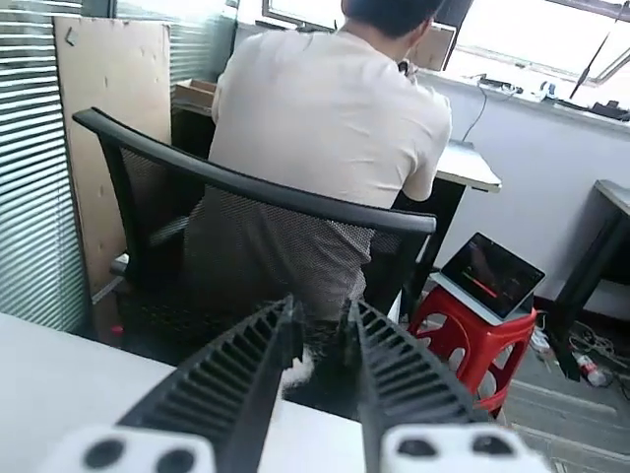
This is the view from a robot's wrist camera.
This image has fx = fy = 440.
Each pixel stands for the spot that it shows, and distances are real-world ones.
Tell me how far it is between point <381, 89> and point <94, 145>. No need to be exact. roughly 762 mm
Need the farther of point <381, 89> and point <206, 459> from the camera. The farther one is point <381, 89>.
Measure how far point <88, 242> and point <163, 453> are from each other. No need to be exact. About 1248 mm apart.
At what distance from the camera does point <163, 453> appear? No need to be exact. Close to 72 mm.
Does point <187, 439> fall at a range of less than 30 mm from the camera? no
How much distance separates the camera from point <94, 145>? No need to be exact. I'd estimate 1098 mm.
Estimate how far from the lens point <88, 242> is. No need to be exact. About 1169 mm from the camera.
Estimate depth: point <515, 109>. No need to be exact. Its depth is about 1783 mm.
